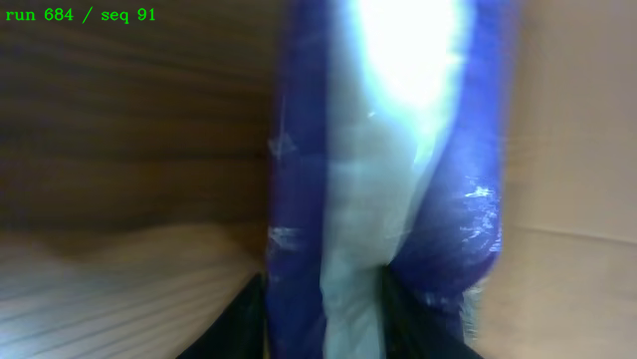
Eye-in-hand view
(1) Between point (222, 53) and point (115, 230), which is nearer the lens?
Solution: Point (115, 230).
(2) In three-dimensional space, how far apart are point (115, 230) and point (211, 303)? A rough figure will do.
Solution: ~53 mm.
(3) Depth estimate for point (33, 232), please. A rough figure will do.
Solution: ~99 mm.
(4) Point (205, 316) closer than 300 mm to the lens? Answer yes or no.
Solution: Yes.
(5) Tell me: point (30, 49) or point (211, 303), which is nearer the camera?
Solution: Point (30, 49).
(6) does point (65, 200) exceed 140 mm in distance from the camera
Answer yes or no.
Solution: No.
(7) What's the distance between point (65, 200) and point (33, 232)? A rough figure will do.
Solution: ~12 mm.
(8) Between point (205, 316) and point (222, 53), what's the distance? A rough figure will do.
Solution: ~115 mm.
